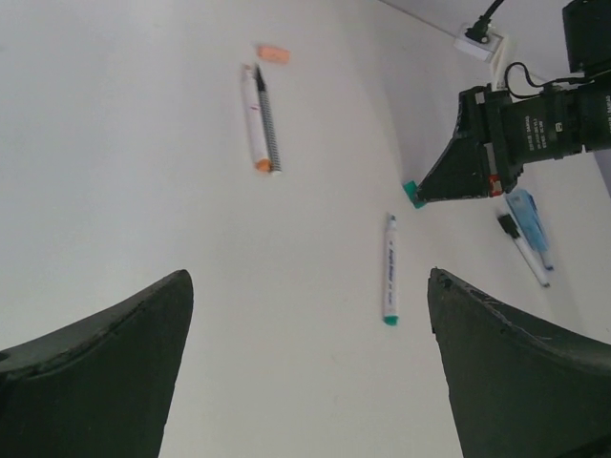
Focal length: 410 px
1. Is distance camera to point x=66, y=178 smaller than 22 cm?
no
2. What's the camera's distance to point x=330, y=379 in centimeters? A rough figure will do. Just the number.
32
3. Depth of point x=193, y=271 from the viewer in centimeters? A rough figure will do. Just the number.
30
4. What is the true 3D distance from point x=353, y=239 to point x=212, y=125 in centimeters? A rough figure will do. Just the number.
16
